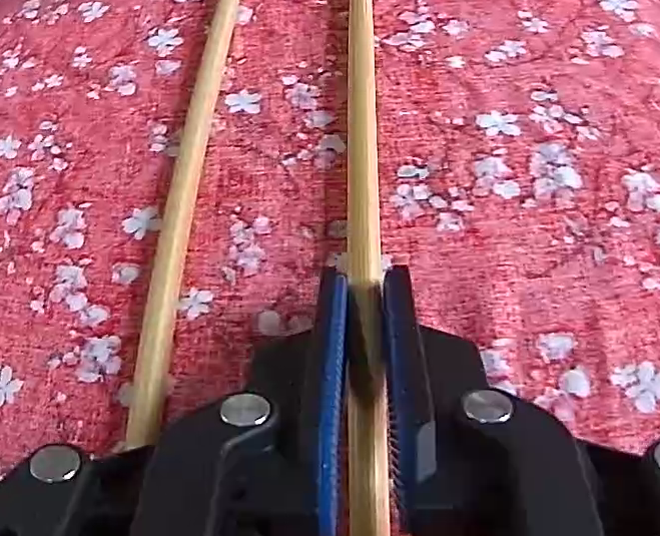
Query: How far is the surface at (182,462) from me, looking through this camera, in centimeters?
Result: 7.1
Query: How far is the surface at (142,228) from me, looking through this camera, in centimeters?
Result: 15.5
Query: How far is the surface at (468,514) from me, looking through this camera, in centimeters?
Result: 6.8
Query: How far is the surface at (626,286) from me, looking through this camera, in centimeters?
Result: 12.9
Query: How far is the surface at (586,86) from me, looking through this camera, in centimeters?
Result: 15.4
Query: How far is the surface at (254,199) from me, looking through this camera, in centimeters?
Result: 15.3
